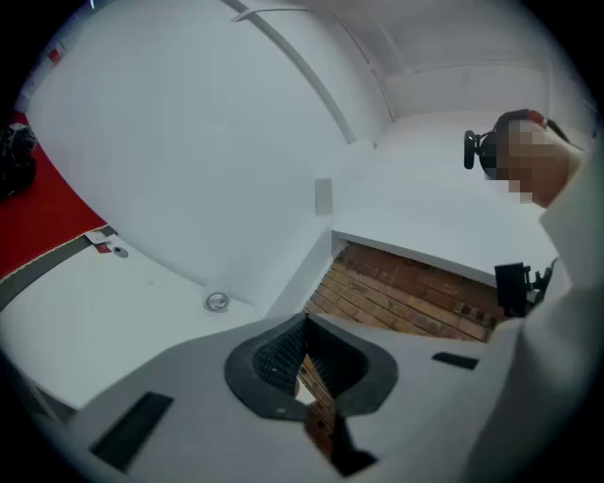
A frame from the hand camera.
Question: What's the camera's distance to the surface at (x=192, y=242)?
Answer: 59.6 cm

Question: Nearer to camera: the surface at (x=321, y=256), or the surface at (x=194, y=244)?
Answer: the surface at (x=194, y=244)

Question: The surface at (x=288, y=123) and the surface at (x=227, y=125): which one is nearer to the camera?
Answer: the surface at (x=227, y=125)

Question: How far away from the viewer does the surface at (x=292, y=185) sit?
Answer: 83.5 cm

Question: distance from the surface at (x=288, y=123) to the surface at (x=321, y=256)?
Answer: 85.9 cm

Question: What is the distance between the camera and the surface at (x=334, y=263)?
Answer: 93.7 cm

